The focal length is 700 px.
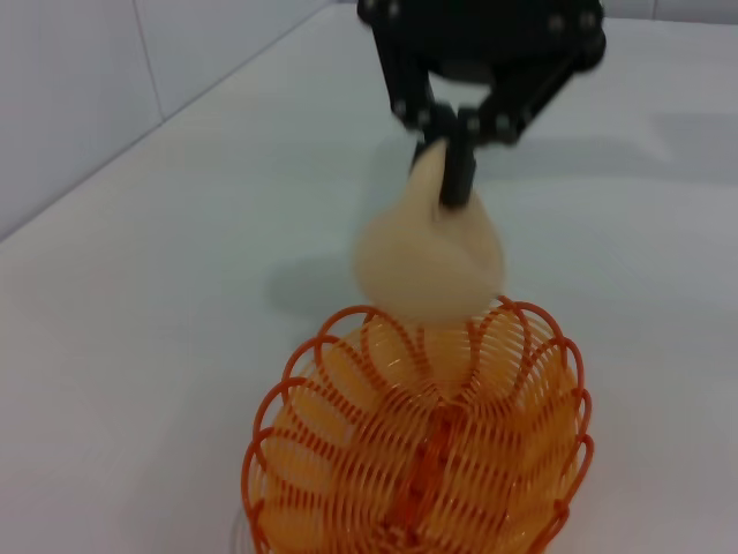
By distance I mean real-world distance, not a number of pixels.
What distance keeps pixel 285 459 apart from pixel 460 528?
0.07 metres

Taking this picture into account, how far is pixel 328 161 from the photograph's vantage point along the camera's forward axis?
578 millimetres

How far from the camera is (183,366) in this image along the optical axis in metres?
0.39

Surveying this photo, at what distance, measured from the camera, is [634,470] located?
12.80 inches

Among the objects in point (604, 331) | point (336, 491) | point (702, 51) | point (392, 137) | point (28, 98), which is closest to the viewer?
point (336, 491)

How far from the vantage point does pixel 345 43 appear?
0.80 meters

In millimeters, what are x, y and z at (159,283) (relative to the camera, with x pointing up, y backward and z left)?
(-2, -456, 130)

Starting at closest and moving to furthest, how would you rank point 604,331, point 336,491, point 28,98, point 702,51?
point 336,491 → point 604,331 → point 28,98 → point 702,51

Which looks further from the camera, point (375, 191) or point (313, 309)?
point (375, 191)

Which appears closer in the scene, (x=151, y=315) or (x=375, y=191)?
(x=151, y=315)

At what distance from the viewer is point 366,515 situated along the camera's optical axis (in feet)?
0.94

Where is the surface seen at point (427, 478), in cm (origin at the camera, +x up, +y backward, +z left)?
(-8.5, -30.1, -2.8)

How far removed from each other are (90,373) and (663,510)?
0.30m

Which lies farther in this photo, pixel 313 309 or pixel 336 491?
pixel 313 309

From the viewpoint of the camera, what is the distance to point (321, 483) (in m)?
0.29

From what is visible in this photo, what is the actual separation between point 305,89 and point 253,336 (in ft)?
1.20

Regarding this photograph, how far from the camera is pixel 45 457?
1.141 feet

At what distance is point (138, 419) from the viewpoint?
1.195 feet

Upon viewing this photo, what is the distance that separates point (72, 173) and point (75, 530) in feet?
1.08

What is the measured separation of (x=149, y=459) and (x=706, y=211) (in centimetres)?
39.5

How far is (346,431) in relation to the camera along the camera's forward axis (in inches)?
12.55

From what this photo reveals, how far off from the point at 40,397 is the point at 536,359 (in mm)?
260

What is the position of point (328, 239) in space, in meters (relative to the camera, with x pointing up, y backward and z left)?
(0.028, -0.487, 0.023)
